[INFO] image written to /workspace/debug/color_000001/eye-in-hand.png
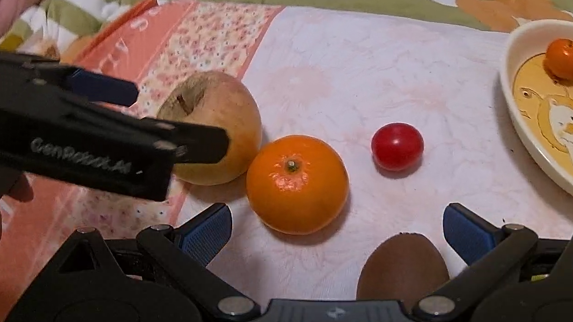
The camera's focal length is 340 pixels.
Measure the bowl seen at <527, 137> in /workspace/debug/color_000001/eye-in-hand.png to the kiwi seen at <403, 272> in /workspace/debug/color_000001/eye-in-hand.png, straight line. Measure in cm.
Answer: 12.1 cm.
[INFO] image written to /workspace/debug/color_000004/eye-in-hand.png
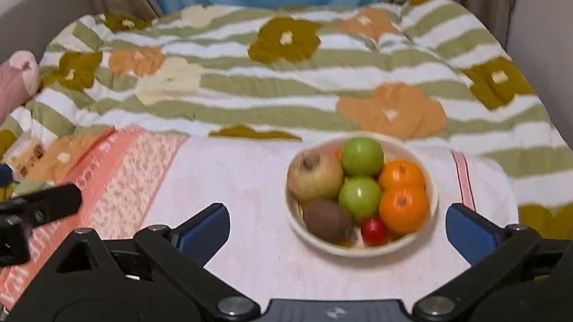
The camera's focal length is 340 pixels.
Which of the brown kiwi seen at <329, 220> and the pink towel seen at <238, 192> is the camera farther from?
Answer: The pink towel.
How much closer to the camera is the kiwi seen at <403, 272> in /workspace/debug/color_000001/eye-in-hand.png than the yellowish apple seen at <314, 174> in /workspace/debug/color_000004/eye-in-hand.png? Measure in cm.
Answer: 26.2 cm.
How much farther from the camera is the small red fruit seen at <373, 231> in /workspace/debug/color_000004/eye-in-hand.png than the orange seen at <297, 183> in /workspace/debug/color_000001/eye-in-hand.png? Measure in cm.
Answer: 20.8 cm.
